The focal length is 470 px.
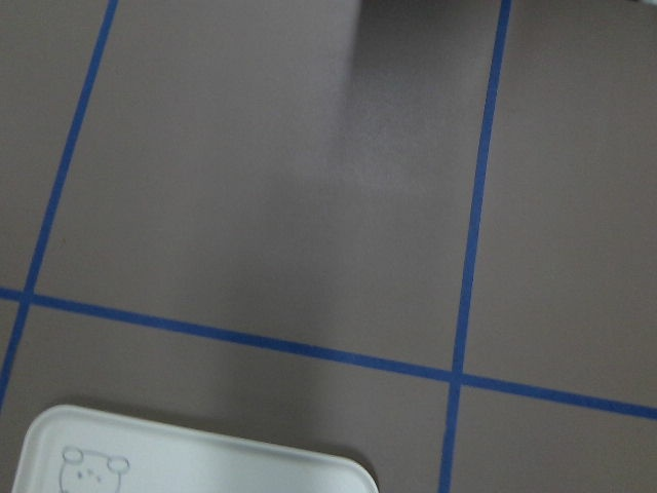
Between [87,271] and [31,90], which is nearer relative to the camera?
[87,271]

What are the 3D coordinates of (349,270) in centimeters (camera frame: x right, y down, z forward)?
(2.0, 2.4, 44.5)

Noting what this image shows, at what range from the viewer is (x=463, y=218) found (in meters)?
0.45

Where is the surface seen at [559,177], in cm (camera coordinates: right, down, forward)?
(22.5, -6.6, 46.0)

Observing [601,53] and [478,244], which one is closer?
[478,244]

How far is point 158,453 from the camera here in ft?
1.36

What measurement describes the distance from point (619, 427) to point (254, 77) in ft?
1.56

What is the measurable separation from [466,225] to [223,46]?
11.98 inches

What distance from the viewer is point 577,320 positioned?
43.6 centimetres

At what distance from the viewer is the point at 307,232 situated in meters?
0.45

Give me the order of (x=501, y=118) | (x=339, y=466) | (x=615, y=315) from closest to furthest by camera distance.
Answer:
(x=339, y=466), (x=615, y=315), (x=501, y=118)

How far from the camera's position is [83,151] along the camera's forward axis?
466 mm

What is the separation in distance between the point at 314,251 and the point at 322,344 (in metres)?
0.09

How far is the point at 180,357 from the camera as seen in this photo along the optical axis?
431mm

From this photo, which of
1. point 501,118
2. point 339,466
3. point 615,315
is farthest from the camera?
point 501,118

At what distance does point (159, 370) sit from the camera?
42.9 centimetres

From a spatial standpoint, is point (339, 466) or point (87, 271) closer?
point (339, 466)

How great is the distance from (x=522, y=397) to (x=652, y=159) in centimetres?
26.7

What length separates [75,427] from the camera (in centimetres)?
41.7

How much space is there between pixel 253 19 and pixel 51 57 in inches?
8.26

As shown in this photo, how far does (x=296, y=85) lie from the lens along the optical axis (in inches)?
18.81

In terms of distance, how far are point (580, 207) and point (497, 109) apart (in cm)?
12.5

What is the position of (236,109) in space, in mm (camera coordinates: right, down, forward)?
(-92, -135, 474)
